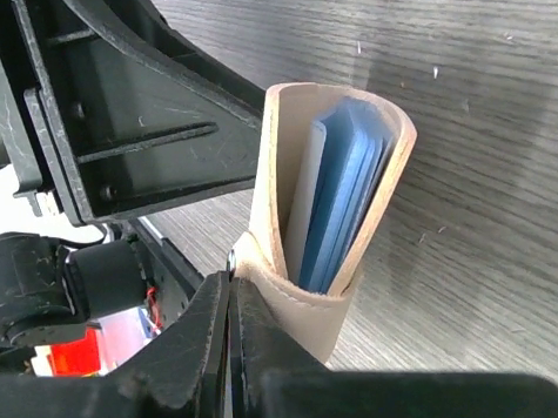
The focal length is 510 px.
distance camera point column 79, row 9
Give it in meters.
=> around 0.151 m
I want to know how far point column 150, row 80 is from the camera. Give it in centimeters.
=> around 17.0 cm
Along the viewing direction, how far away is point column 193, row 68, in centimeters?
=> around 20.3 cm
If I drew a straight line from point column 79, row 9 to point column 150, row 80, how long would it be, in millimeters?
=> around 31 mm
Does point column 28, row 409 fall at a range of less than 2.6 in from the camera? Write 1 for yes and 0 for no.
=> 1
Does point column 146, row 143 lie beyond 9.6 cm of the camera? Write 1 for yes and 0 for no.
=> 1
